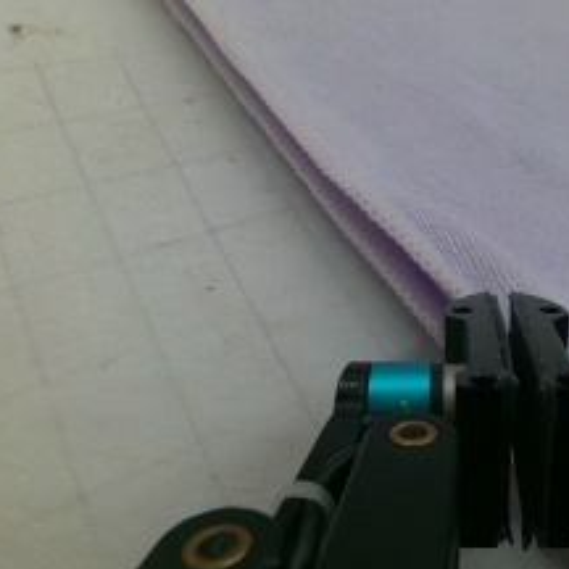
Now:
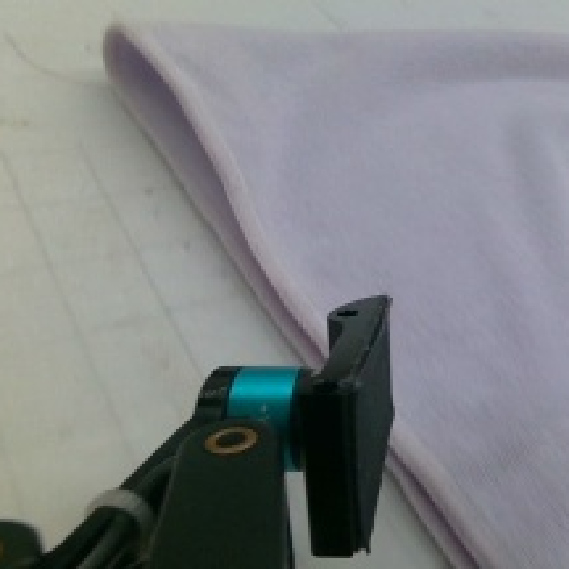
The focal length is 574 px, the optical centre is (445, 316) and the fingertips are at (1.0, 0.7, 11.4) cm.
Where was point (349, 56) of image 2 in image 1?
out of view
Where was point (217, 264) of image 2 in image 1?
[264, 178]
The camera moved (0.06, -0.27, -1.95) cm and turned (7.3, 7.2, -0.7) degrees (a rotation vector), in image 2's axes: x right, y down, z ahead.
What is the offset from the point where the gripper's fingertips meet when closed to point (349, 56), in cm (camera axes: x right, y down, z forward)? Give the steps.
Same point in image 1: out of view, so can't triangulate
Depth ≈ 24.3 cm
Right of the camera = (x − centre x) × depth ÷ focal length = (349 − 445) × 24.3 ÷ 574 = -4.1 cm
Down from the camera = (y − centre y) × depth ÷ focal length = (56 − 316) × 24.3 ÷ 574 = -11.0 cm
Offset = (right, down, depth) − fingertips = (-4.1, -11.0, 24.3) − (1.0, 0.7, 11.4) = (-5.1, -11.7, 12.9) cm
Is that point where the fingertips would close? no
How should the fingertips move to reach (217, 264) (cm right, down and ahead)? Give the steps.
Same point in image 1: (264, 178)
Lens distortion: small
With the camera's turn undone = (264, 178) rotated by (-7.3, -7.2, 0.7) degrees = (188, 246)
Disparity in x = 188 − 217 = -29 px
Pixels from centre = 188 − 445 = -257 px
Depth = (focal length × move right − pixels from centre × move ahead) ÷ disparity = (574 × 0.06 − (-257) × (-1.95)) ÷ (-29) = (34.44 − 501.15) ÷ (-29) = -466.71 ÷ (-29) = 16.1 cm
Right of the camera = (x − centre x) × depth ÷ focal length = (217 − 445) × 16.1 ÷ 574 = -6.4 cm
Down from the camera = (y − centre y) × depth ÷ focal length = (264 − 316) × 16.1 ÷ 574 = -1.5 cm
Offset = (right, down, depth) − fingertips = (-6.4, -1.5, 16.1) − (1.0, 0.7, 11.4) = (-7.4, -2.2, 4.7) cm
Is that point where the fingertips would close? no
